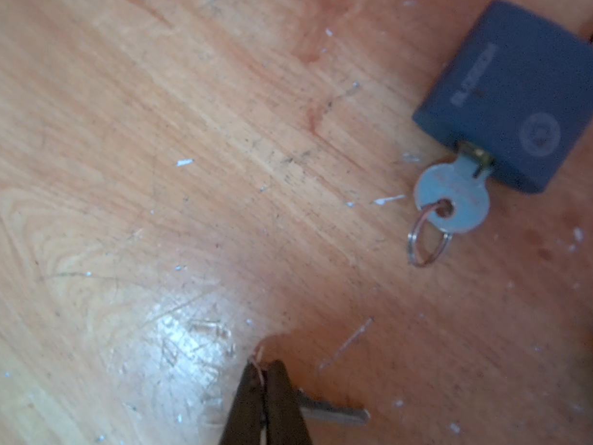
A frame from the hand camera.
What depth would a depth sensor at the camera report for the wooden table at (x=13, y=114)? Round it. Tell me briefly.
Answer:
I'd estimate 11cm.
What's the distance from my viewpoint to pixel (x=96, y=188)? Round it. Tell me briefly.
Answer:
About 11cm.
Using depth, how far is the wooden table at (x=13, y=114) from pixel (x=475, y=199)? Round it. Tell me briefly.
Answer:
Approximately 16cm.
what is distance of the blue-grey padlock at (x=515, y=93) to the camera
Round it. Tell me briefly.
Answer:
9cm, roughly.
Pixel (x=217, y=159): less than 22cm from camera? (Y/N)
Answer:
Y
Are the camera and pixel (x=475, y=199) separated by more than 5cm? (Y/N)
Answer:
Y
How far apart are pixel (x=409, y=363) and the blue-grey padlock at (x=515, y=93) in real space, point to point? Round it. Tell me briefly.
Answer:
approx 8cm
